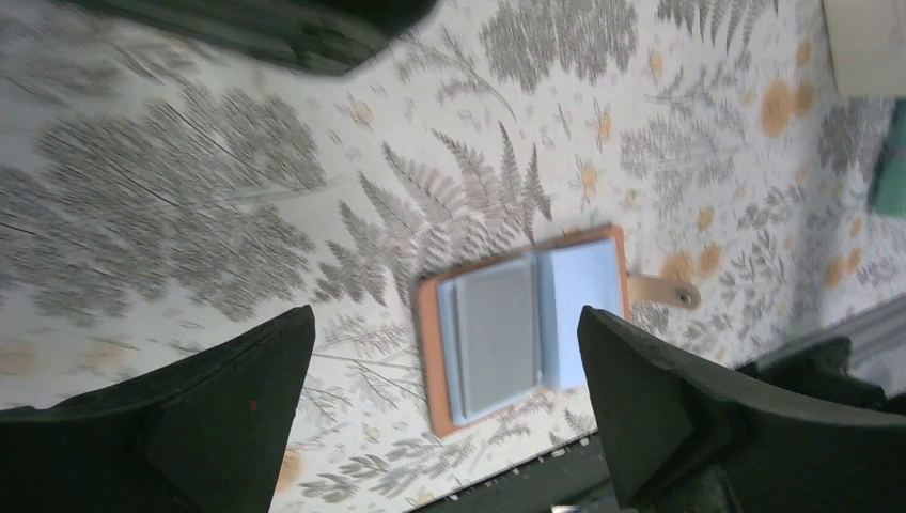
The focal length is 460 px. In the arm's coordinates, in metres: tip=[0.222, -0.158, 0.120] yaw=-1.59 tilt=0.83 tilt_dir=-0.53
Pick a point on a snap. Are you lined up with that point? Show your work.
Snap: pixel (665, 290)
Spot straight below the gripper: (356, 265)
Gap right in the image ≈ 0.219 m
Gap up in the image ≈ -0.034 m
Image right, in the arm's axes = (cos(yaw), sin(yaw)) = (cos(-1.59), sin(-1.59)) = (-0.019, -1.000)
Image up, in the arm's axes = (-sin(yaw), cos(yaw)) = (1.000, -0.019)
Move = gap right × image right + gap up × image up = 0.219 × (-0.019, -1.000) + (-0.034) × (1.000, -0.019) = (-0.038, -0.218) m
Target = tip + move = (0.222, -0.158) + (-0.038, -0.218) = (0.184, -0.376) m
Distance to move = √((-0.038)² + (-0.218)²) = 0.221 m
Lined up (within 0.02 m)? 0.221 ≥ 0.02, so no
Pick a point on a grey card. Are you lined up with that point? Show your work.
Grey card: pixel (497, 337)
Spot straight below the gripper: (356, 265)
Gap right in the image ≈ 0.081 m
Gap up in the image ≈ -0.049 m
Image right, in the arm's axes = (cos(yaw), sin(yaw)) = (cos(-1.59), sin(-1.59)) = (-0.019, -1.000)
Image up, in the arm's axes = (-sin(yaw), cos(yaw)) = (1.000, -0.019)
Move = gap right × image right + gap up × image up = 0.081 × (-0.019, -1.000) + (-0.049) × (1.000, -0.019) = (-0.051, -0.080) m
Target = tip + move = (0.222, -0.158) + (-0.051, -0.080) = (0.171, -0.238) m
Distance to move = √((-0.051)² + (-0.080)²) = 0.095 m
Lined up (within 0.02 m)? 0.095 ≥ 0.02, so no
